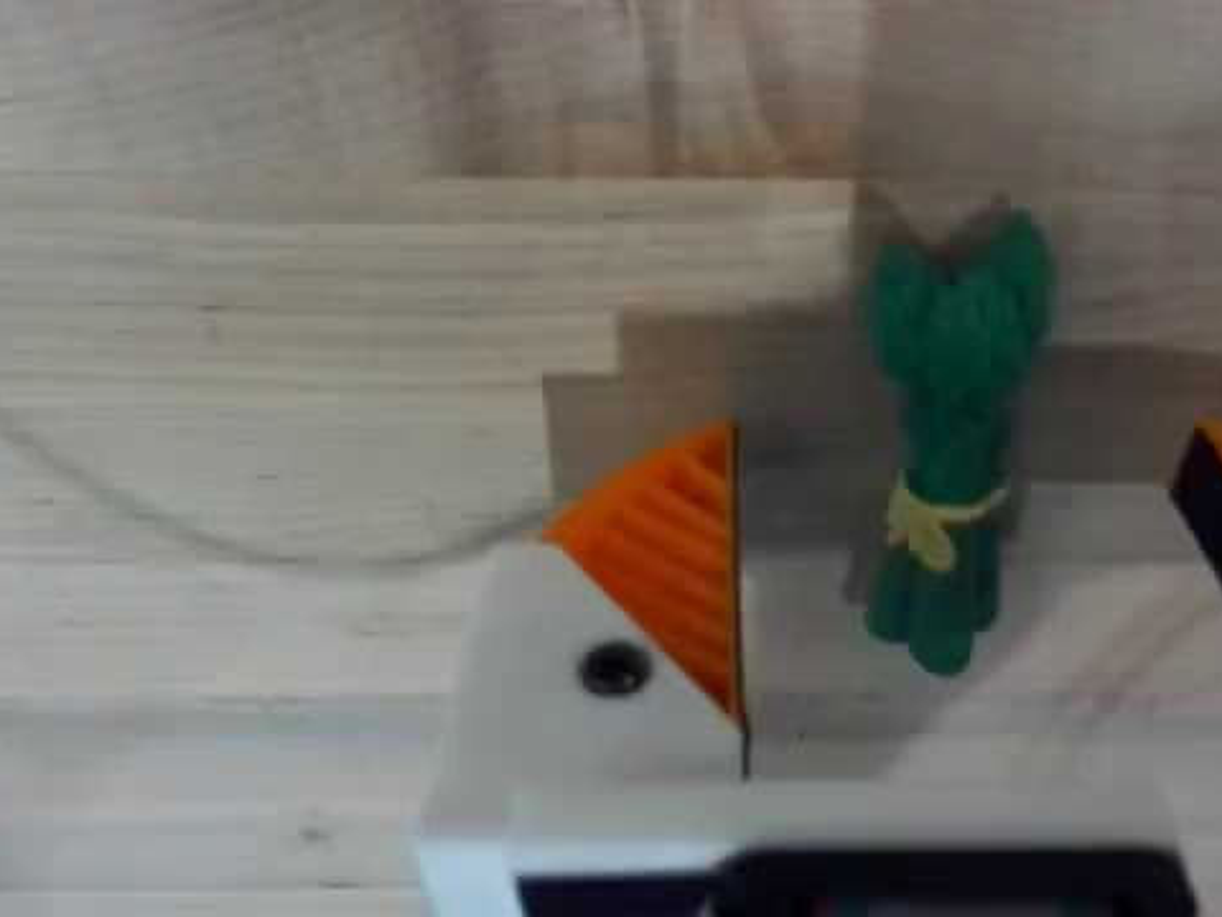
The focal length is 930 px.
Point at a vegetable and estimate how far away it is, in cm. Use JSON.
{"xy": [950, 431], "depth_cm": 18.3}
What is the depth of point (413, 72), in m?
0.166
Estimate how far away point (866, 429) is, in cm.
19.9
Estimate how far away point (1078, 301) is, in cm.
18.6
